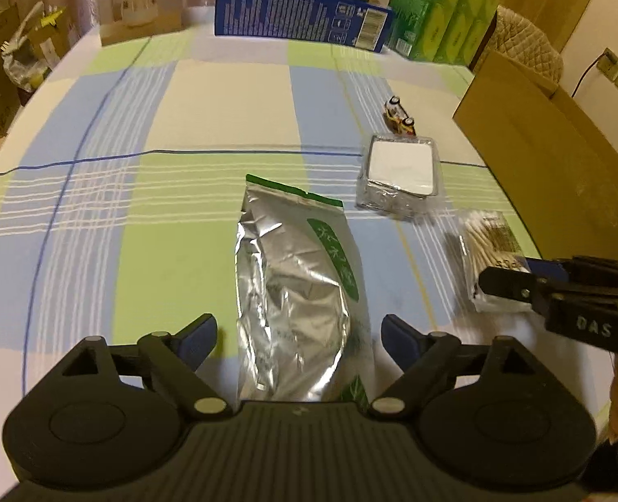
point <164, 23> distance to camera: 33 centimeters
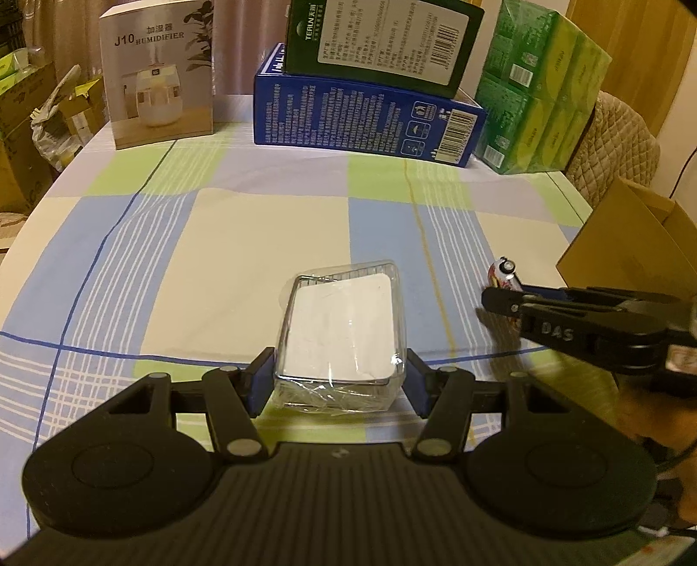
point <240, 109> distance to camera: 42 centimeters
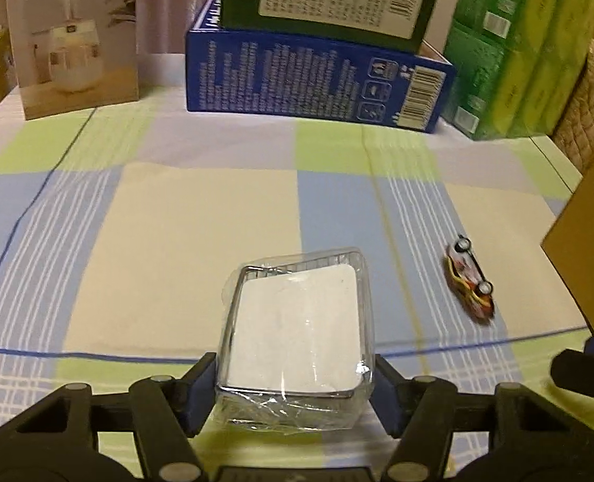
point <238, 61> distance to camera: 35 centimeters
